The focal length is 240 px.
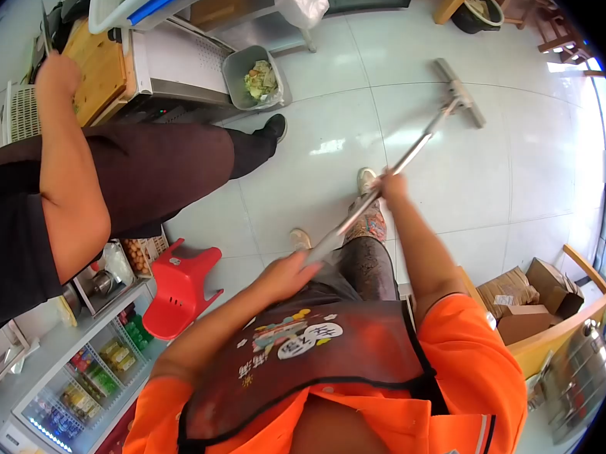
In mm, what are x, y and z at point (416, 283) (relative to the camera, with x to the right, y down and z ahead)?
(194, 92, 358)

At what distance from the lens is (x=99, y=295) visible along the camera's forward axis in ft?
3.431

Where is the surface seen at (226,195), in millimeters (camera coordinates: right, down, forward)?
(-443, -184, 1312)

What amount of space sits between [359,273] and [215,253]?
0.975 m

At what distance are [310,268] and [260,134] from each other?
0.752m

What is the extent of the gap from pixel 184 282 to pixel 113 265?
515 millimetres

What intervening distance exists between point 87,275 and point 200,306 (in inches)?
30.97

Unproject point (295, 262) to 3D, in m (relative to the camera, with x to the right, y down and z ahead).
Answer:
(-0.015, 0.068, 0.441)

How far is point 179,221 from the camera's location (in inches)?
55.10

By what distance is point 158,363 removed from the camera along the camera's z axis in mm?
280

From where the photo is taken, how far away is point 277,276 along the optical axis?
420 millimetres

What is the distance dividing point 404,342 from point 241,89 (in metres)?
1.032

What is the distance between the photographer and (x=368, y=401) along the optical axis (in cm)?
14.3

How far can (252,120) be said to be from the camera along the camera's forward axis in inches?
43.71

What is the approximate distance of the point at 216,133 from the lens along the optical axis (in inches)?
23.53

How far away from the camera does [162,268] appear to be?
119.6 centimetres

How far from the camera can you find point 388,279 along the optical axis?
0.572 m
